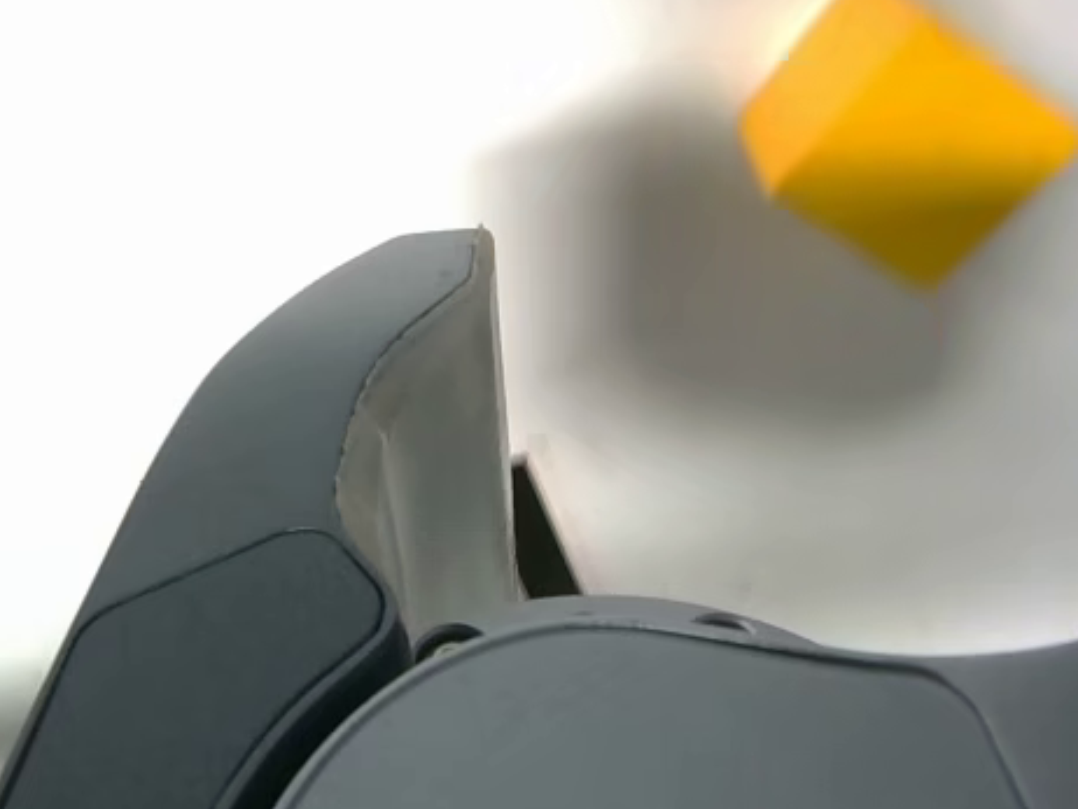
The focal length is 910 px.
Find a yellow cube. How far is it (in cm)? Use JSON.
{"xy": [887, 129], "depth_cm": 15.9}
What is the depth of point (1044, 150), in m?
0.159
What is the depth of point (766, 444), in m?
0.247
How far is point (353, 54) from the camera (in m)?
0.198
